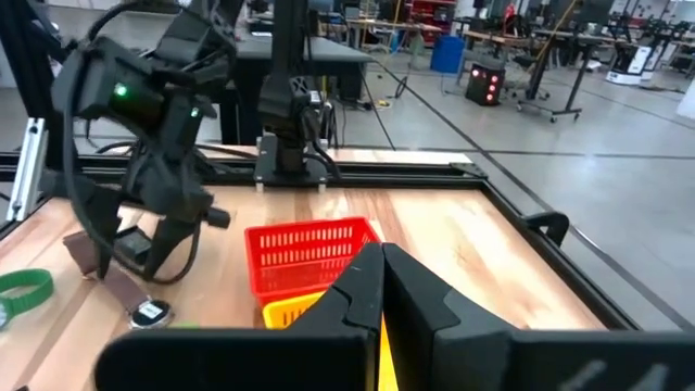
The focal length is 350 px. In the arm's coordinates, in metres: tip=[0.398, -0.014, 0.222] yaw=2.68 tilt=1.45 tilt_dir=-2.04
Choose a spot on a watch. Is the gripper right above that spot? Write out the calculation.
Watch: pixel (35, 278)
Going straight down, the gripper lands: below the image
Gap right in the image ≈ -0.331 m
Gap up in the image ≈ 0.204 m
Image right, in the arm's axes = (cos(yaw), sin(yaw)) = (cos(2.68), sin(2.68)) = (-0.895, 0.445)
Image up, in the arm's axes = (-sin(yaw), cos(yaw)) = (-0.445, -0.895)
Move = gap right * image right + gap up * image up = -0.331 * (-0.895, 0.445) + 0.204 * (-0.445, -0.895) = (0.205, -0.330) m
New position = tip + move = (0.398, -0.014) + (0.205, -0.330) = (0.603, -0.344) m
Length of the move = sqrt(0.205^2 + (-0.330)^2) = 0.388 m
Lined up (within 0.02 m)? 0.388 >= 0.02, so no
